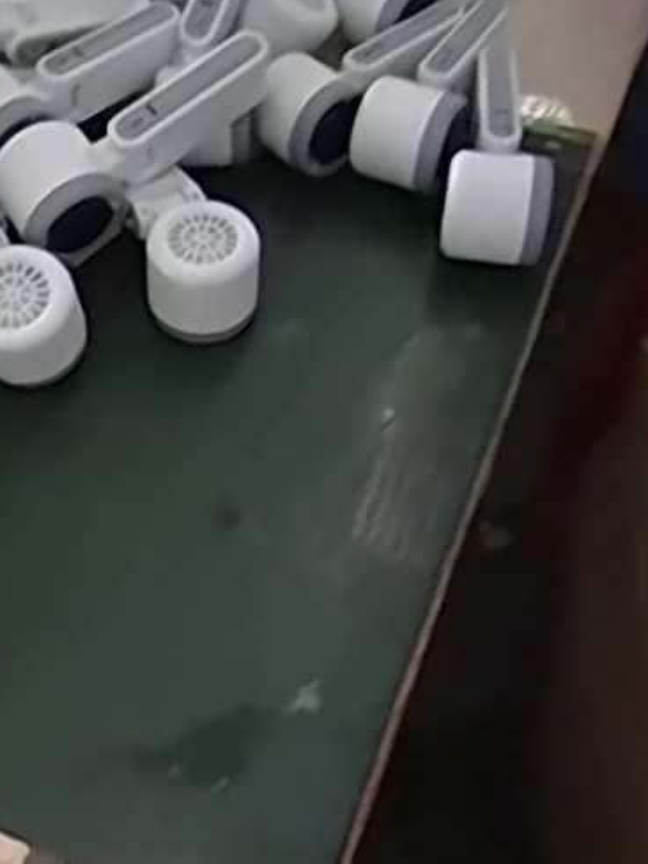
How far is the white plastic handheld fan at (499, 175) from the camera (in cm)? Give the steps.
Edges: (507, 48), (477, 263)
True span: about 12.5 cm
Span in pixels = sqrt((507 - 477)^2 + (263 - 48)^2) = 217 px
Focal length: about 1190 px
Distance = focal length * true span / span in pixels = 1190 * 12.5 / 217 = 68.5 cm
